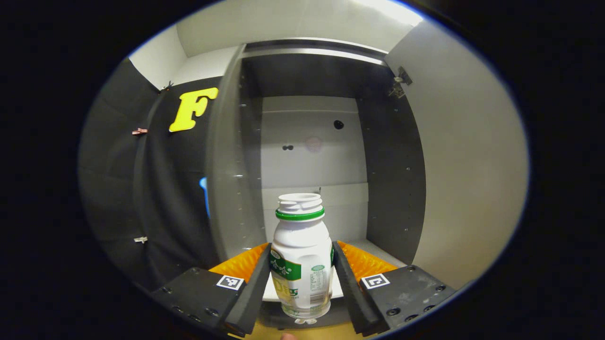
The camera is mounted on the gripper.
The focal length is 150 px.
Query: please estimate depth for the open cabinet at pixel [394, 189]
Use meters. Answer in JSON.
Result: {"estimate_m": 0.341}
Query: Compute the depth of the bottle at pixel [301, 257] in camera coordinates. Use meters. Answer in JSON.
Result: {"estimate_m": 0.096}
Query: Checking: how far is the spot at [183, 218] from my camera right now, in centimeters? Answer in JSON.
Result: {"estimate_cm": 54.7}
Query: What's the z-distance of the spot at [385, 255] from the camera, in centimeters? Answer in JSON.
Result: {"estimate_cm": 32.5}
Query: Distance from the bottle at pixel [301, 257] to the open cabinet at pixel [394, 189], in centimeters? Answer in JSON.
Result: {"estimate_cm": 34.8}
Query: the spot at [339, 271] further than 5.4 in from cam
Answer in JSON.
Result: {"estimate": false}
